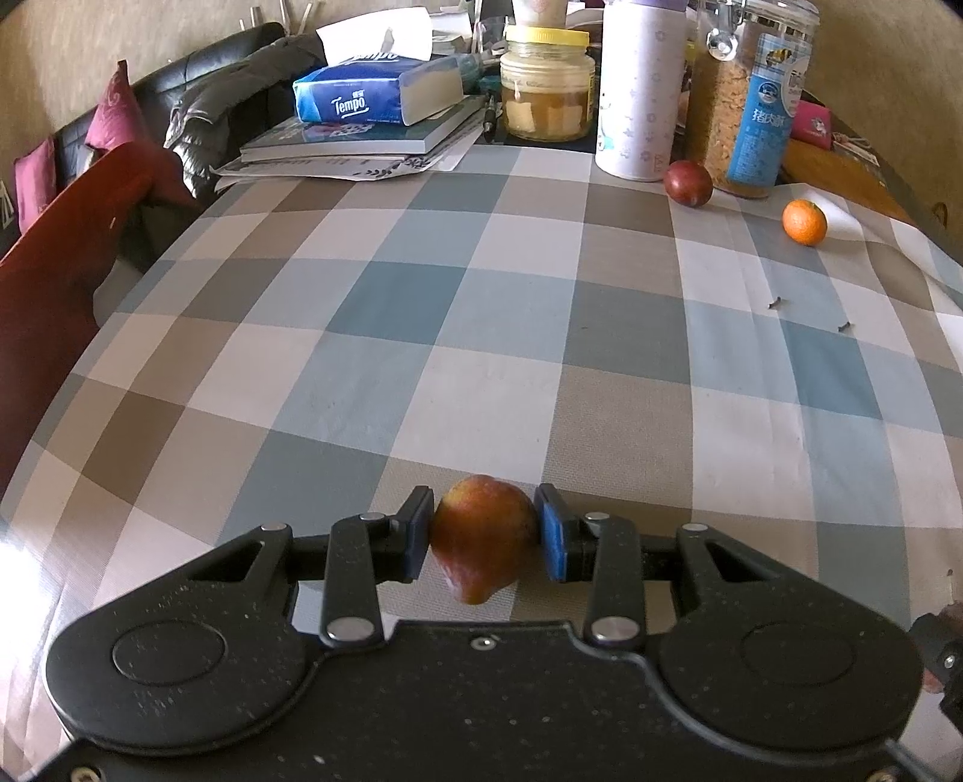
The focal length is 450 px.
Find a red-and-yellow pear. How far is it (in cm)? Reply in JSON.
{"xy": [483, 537], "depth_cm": 12.8}
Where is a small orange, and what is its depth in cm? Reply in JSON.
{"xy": [804, 221], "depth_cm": 25.7}
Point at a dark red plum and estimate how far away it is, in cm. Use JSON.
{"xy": [688, 184], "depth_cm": 27.9}
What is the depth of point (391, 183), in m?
0.34
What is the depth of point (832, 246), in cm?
27.2
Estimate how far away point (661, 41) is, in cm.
22.7
